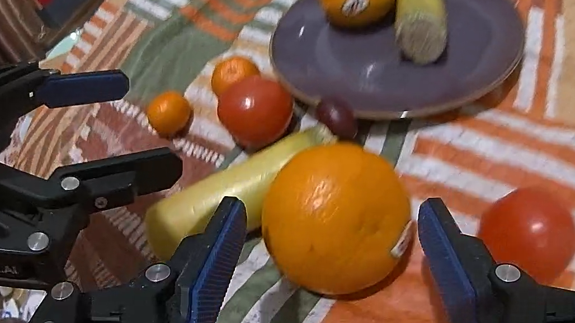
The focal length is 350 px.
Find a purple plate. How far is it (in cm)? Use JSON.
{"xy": [475, 64], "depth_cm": 21.8}
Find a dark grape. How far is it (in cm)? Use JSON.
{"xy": [336, 114], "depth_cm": 18.6}
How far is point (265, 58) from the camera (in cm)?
27.3
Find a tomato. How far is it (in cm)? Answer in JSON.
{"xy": [255, 109], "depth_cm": 19.6}
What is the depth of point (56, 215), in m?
0.081
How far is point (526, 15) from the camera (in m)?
0.239
